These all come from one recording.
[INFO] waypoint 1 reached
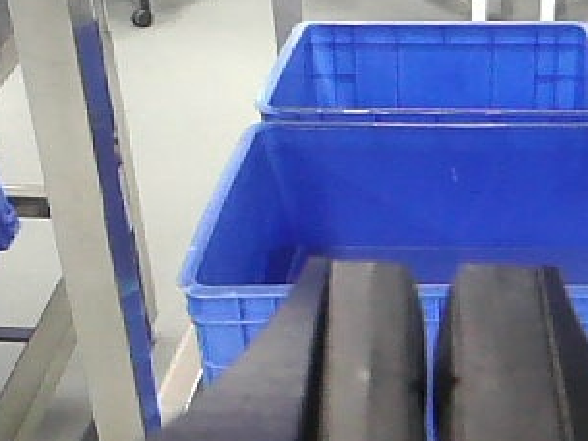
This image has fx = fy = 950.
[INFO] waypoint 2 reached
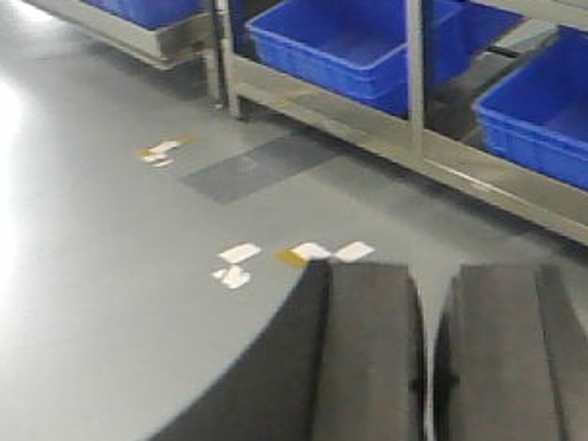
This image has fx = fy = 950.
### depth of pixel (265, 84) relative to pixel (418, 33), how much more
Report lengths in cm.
around 42.3 centimetres

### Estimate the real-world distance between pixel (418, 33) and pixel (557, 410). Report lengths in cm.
around 170.7 centimetres

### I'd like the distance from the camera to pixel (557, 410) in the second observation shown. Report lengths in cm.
around 8.6 centimetres

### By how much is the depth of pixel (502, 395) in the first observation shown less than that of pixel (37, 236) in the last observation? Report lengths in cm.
183.5 centimetres

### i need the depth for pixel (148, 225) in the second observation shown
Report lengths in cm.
around 193.4 centimetres

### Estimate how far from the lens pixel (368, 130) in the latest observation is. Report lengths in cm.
around 195.1 centimetres

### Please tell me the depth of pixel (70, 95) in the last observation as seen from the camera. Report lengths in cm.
around 250.7 centimetres

